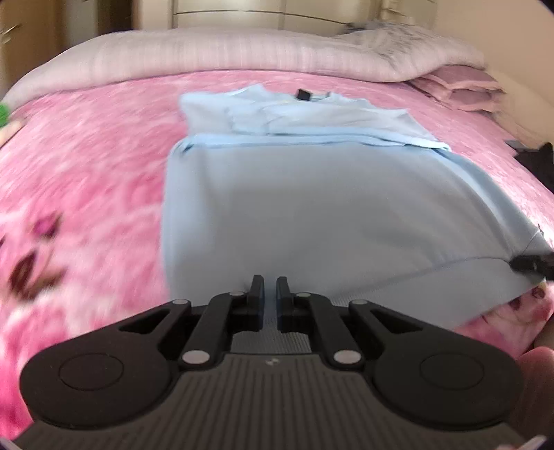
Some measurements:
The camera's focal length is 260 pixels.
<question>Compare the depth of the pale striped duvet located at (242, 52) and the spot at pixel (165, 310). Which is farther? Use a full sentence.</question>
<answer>In terms of distance to the camera, between the pale striped duvet located at (242, 52) and the spot at pixel (165, 310) the larger belongs to the pale striped duvet located at (242, 52).</answer>
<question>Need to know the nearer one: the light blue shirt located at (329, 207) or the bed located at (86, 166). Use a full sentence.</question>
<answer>Between the bed located at (86, 166) and the light blue shirt located at (329, 207), the nearer to the camera turns out to be the light blue shirt.</answer>
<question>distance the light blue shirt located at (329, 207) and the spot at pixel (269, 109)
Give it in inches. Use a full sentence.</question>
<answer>The distance separating the light blue shirt located at (329, 207) and the spot at pixel (269, 109) is roughly 9 inches.</answer>
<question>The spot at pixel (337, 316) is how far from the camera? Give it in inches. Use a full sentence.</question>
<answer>Measured from the camera, the spot at pixel (337, 316) is 3 inches away.</answer>
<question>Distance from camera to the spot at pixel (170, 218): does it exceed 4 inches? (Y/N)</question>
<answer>Y</answer>
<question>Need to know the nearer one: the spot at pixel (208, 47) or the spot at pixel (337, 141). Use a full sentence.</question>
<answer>Of the two, the spot at pixel (208, 47) and the spot at pixel (337, 141), the one nearest the camera is the spot at pixel (337, 141).</answer>
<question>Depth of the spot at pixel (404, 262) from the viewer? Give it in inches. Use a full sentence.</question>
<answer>The estimated depth of the spot at pixel (404, 262) from the camera is 7 inches.</answer>
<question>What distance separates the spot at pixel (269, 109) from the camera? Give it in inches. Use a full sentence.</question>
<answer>Along the camera's viewing axis, the spot at pixel (269, 109) is 15 inches out.</answer>
